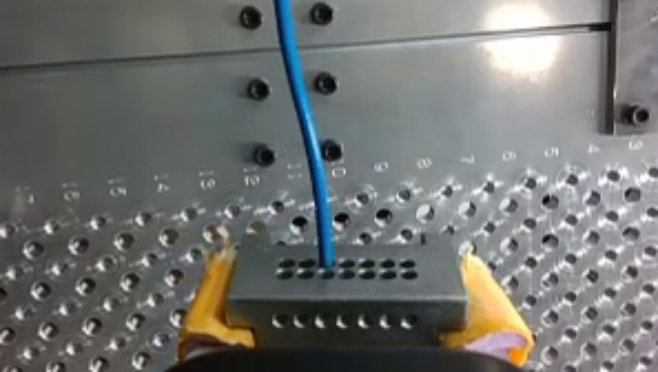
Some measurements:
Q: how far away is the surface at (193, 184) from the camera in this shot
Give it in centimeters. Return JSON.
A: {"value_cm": 30.3}
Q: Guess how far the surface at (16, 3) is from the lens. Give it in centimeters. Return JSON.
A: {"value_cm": 27.9}
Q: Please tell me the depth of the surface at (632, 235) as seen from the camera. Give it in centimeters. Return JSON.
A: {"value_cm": 32.7}
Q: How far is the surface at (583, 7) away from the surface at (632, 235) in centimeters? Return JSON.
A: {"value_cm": 11.4}
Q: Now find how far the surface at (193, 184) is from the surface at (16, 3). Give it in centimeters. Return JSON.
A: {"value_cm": 10.4}
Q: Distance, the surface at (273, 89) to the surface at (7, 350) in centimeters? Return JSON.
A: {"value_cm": 17.4}
